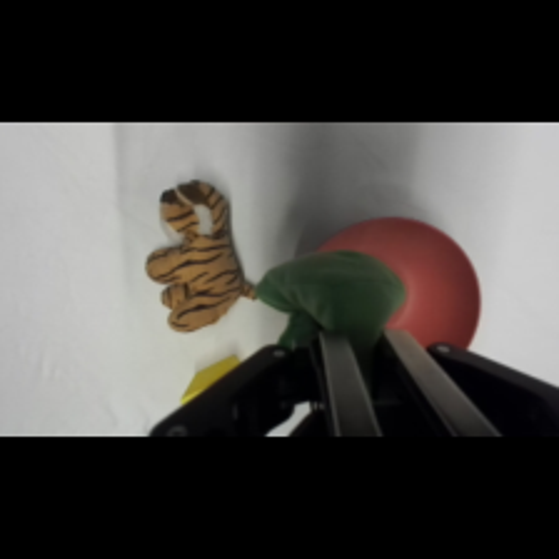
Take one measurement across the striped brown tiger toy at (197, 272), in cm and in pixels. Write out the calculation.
Real size ≈ 12.5 cm
Opposite edges: (172, 188), (212, 322)
Size in the image = √((212 − 172)² + (322 − 188)²) = 140 px
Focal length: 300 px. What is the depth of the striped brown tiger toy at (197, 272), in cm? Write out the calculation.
Depth = focal length × real size ÷ size in the image = 300 × 12.5 ÷ 140 = 26.8 cm
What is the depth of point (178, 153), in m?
0.303
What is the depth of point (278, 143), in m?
0.299
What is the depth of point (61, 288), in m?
0.335
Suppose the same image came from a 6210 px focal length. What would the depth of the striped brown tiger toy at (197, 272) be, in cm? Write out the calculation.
Depth = focal length × real size ÷ size in the image = 6210 × 12.5 ÷ 140 = 554.5 cm
